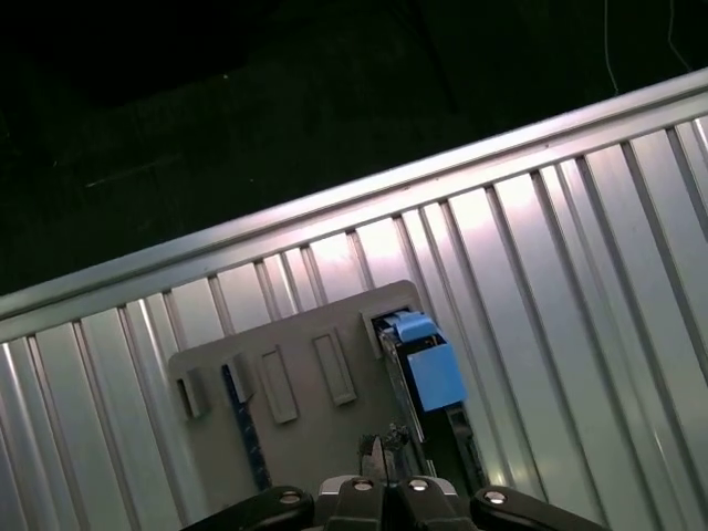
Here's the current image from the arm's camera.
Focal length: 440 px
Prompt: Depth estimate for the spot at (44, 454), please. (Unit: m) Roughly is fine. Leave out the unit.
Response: 0.35

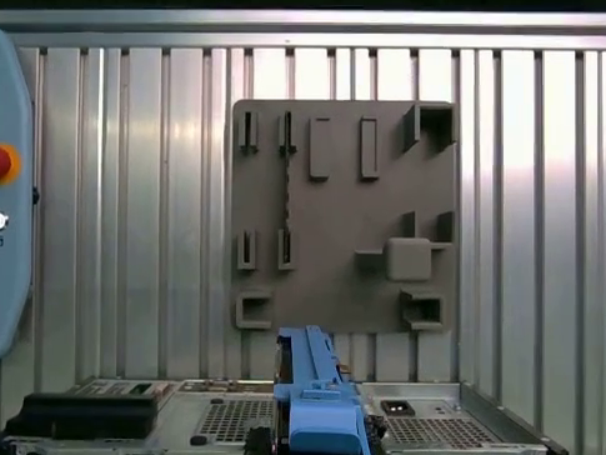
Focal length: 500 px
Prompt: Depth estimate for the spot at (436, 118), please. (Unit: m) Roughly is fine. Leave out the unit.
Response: 0.46

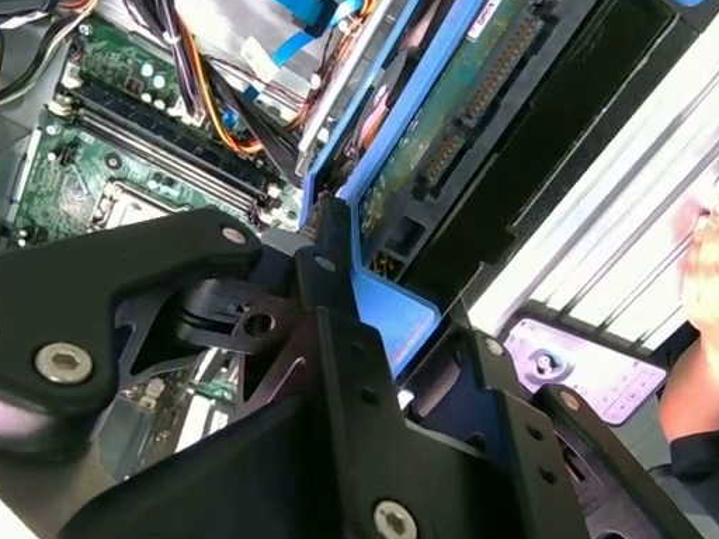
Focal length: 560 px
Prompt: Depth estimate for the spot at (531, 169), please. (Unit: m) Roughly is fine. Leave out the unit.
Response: 0.13

